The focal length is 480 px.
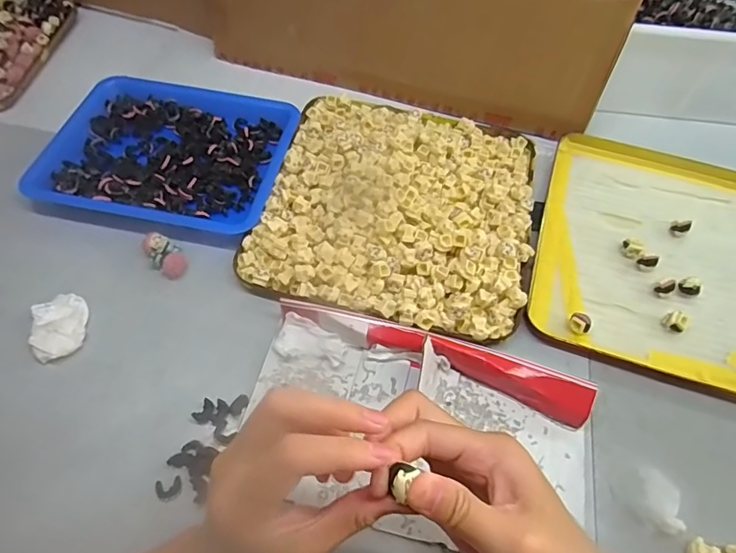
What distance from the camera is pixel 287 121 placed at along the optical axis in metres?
0.479

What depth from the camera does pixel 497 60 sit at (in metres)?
0.483

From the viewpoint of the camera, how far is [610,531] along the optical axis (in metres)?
0.315

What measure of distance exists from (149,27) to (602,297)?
0.601 meters

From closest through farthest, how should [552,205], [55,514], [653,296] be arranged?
[55,514], [653,296], [552,205]

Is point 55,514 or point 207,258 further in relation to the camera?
point 207,258

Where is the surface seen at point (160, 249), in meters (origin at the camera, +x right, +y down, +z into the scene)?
(-0.176, -0.023, 0.405)

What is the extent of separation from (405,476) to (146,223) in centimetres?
32.9

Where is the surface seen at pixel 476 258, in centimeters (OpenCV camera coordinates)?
(8.6, -1.5, 38.1)

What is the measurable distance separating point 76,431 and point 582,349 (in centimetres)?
37.8

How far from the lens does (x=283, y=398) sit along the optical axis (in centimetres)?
20.7

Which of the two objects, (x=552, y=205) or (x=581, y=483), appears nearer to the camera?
(x=581, y=483)

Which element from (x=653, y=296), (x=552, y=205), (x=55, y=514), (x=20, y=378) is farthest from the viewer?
(x=552, y=205)

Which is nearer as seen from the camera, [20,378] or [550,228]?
[20,378]

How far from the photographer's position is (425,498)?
0.207 m

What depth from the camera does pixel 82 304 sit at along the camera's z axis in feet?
1.253

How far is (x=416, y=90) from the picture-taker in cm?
53.0

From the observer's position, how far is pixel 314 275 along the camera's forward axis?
1.258ft

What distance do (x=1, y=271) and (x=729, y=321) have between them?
607mm

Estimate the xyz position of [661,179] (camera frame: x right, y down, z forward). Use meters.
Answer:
(0.293, -0.097, 0.479)

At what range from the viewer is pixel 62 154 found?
45.0cm

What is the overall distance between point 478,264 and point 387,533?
20.9 centimetres

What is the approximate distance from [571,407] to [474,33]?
0.360 metres
